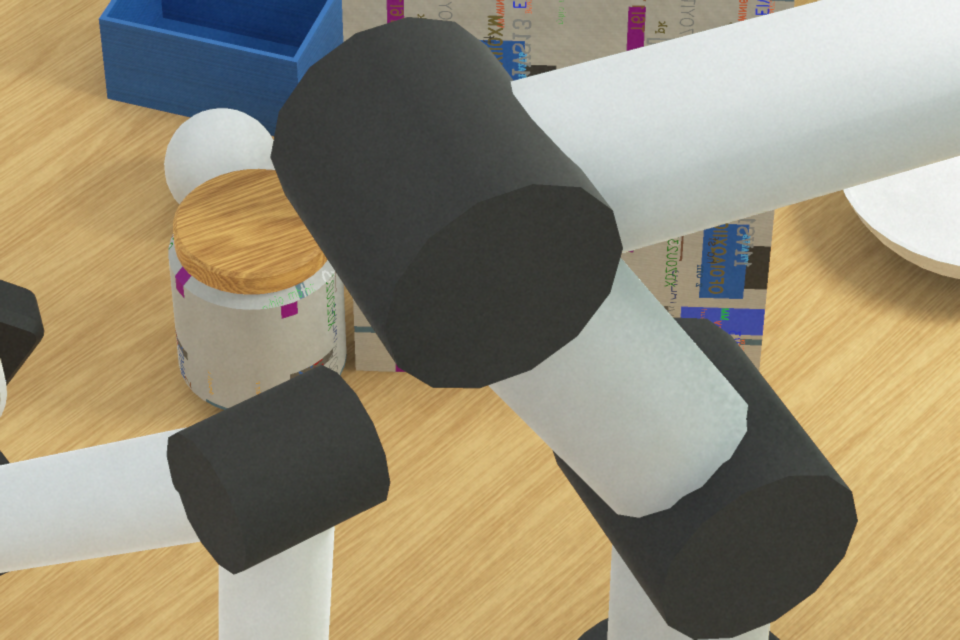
1. Please report the distance between the lens and the jar at pixel <250, 290>. (in meters) Answer in JSON.
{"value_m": 1.50}
2. Q: distance between the jar at pixel <250, 290> and the bin at pixel <211, 65>, in meters? Answer in JSON.
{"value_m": 0.24}
3. what depth is the bin at pixel <211, 65> at
(in meters) Answer in JSON.
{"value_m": 1.70}
4. Work out how far point <920, 73> is from the camera's viewpoint. (in meters) Answer in JSON.
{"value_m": 1.14}
5. Can you see whether point <279, 16> or point <618, 445> is farther from the camera? Answer in JSON.
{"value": "point <279, 16>"}
6. how far is it point <279, 16> to point <618, 445>
(in meters) Answer in JSON.
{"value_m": 0.64}
7. distance from camera to point <760, 395>, in meters? Answer in JSON.
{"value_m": 1.27}
8. How far from point <182, 96> is point <173, 156>, in meters? Answer in JSON.
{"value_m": 0.09}
